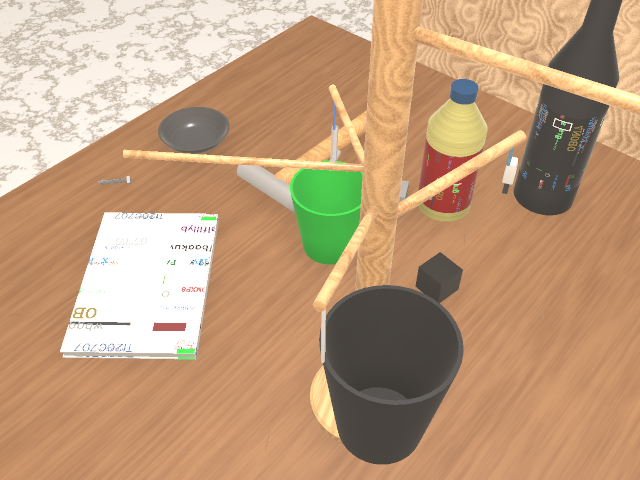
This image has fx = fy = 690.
Input: Is it pixel (351, 81) or the block at (439, 277) that's farther from the camera?
Output: Pixel (351, 81)
Input: Would you say pixel (317, 155) or the book at (144, 288) is farther from the camera?
Output: Pixel (317, 155)
Input: How far off is the cup at (326, 199) from whoever took this picture?
Output: 830 mm
Input: i need the depth for pixel (521, 80)
Output: 1306 mm
Input: For this image, is the camera closer to pixel (411, 416) or not, when compared with pixel (254, 139)? Reply YES or NO.
Output: YES
Input: How far is pixel (205, 273) from me, looking through this camera?
Output: 792 mm
